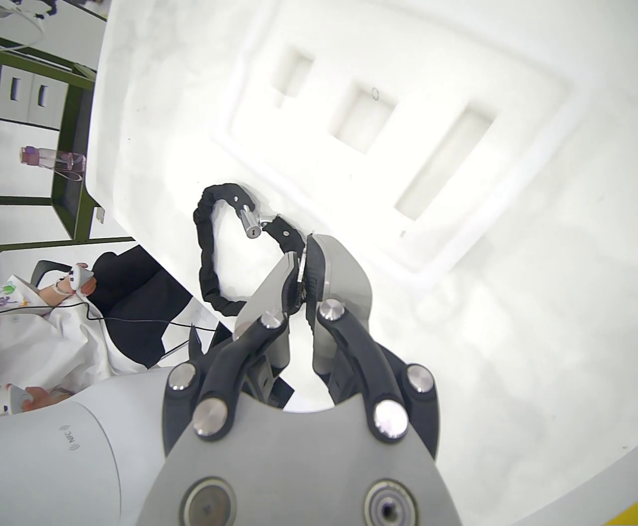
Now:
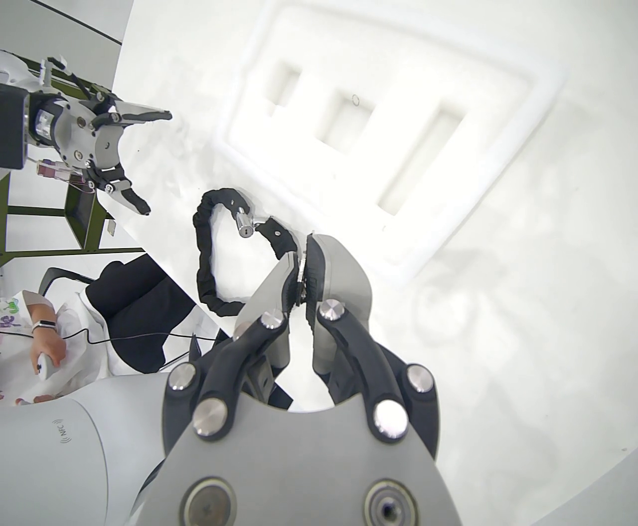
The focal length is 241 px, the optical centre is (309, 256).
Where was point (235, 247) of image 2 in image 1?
[239, 245]
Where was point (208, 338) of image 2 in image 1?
[207, 329]
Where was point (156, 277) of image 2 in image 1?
[152, 268]
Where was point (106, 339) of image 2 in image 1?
[104, 333]
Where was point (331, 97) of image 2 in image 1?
[347, 89]
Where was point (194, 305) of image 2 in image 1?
[193, 297]
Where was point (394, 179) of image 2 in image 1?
[415, 181]
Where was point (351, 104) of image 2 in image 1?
[370, 98]
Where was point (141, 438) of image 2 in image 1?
[149, 438]
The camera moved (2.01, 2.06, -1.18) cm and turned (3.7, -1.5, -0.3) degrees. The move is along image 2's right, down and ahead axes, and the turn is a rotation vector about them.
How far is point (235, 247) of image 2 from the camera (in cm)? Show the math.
Same point in image 1: (239, 245)
Lens distortion: small
Without the rotation = (239, 245) rotated by (-3.7, 1.5, 0.3) degrees = (246, 260)
Disparity in y = 260 - 247 = 13 px
Pixels from centre = 260 - 256 = 4 px
Depth = (focal length * move down - pixels from centre * move ahead) / disparity = (241 * 2.06 - 4 * (-1.18)) / 13 = (496.46 - (-4.72)) / 13 = 501.18 / 13 = 38.6 cm
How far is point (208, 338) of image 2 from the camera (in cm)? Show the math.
Same point in image 1: (207, 329)
Lens distortion: small
Without the rotation = (207, 329) rotated by (-3.7, 1.5, 0.3) degrees = (212, 345)
Disparity in y = 345 - 338 = 7 px, too small to triangulate
Depth by eye ~ 77.0 cm
